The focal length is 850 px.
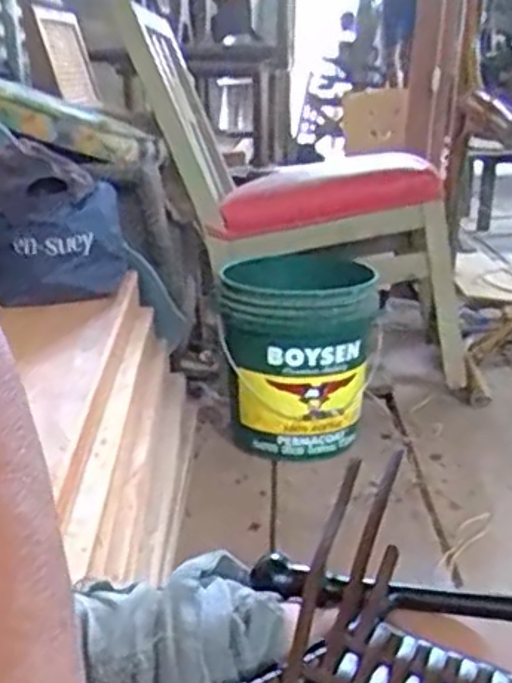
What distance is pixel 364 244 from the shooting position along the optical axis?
6.585 feet

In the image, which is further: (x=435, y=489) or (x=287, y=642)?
(x=435, y=489)

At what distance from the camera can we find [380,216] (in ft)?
6.408

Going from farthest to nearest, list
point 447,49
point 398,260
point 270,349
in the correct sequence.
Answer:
1. point 447,49
2. point 398,260
3. point 270,349

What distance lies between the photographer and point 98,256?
4.852 ft

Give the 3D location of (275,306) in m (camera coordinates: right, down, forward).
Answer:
(0.033, -0.059, 1.508)

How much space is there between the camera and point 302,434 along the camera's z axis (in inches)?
61.91

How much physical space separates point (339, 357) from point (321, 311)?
0.346ft

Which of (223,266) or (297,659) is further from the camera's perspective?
(223,266)

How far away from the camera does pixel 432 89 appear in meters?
2.573

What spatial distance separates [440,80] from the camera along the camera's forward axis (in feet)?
8.092

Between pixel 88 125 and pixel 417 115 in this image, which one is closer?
pixel 88 125

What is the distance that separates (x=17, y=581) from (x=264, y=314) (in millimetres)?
1329

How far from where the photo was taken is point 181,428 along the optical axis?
1.510 meters

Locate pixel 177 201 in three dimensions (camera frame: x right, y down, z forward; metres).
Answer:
(-0.176, -0.309, 1.936)

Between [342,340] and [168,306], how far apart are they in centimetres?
34.3

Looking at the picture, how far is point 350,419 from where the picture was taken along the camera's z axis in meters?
1.608

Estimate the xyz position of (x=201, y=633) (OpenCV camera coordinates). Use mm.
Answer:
(-25, 133, 378)

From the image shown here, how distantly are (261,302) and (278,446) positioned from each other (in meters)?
0.278

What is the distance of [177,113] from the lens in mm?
1861

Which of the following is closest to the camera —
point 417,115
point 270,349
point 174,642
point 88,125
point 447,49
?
point 174,642

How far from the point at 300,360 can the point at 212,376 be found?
684 mm

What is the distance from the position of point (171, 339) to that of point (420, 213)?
2.000 ft
